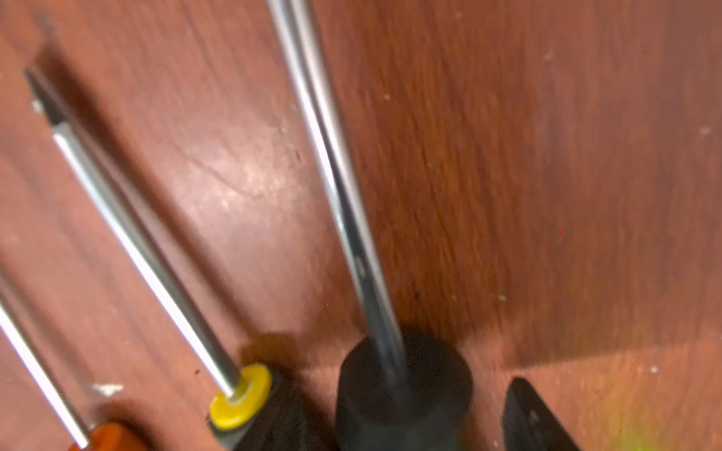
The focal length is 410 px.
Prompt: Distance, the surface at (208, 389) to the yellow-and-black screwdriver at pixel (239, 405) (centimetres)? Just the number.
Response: 2.2

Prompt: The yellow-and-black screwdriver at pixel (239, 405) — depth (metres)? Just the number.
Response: 0.101

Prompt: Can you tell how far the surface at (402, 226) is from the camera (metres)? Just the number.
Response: 0.084

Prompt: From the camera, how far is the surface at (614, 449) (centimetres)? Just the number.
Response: 11.9

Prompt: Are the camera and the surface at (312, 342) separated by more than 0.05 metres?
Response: yes

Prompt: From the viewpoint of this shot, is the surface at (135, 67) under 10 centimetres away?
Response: yes

